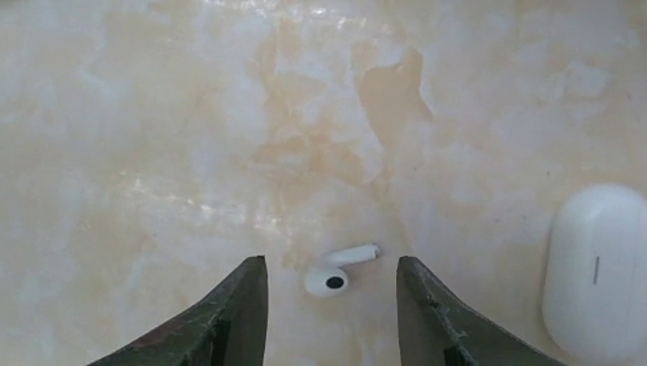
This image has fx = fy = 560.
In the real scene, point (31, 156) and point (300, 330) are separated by 0.13 m, point to point.
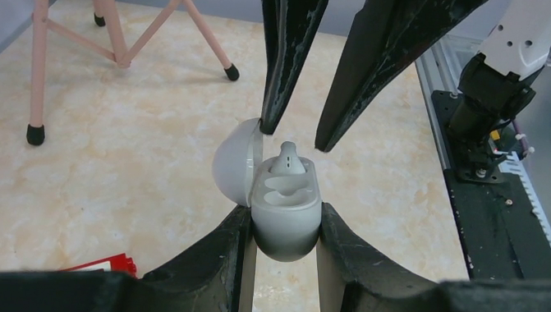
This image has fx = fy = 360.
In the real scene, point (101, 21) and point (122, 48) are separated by 0.17 m, point to point.
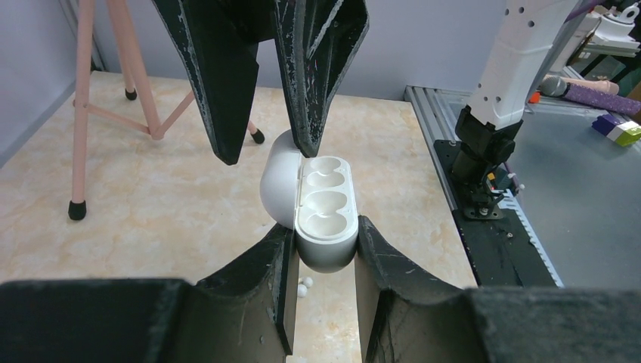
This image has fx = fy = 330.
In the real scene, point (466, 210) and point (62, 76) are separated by 0.82 m, point to point.
